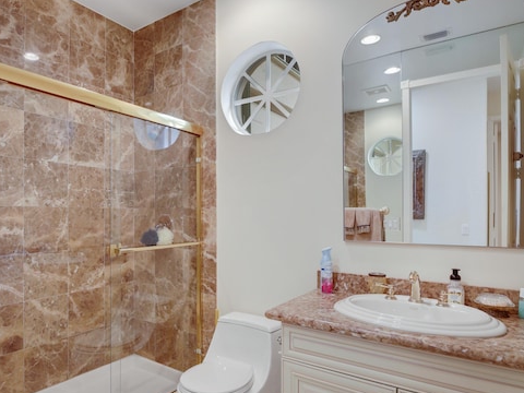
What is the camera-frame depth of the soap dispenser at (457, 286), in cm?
149.6
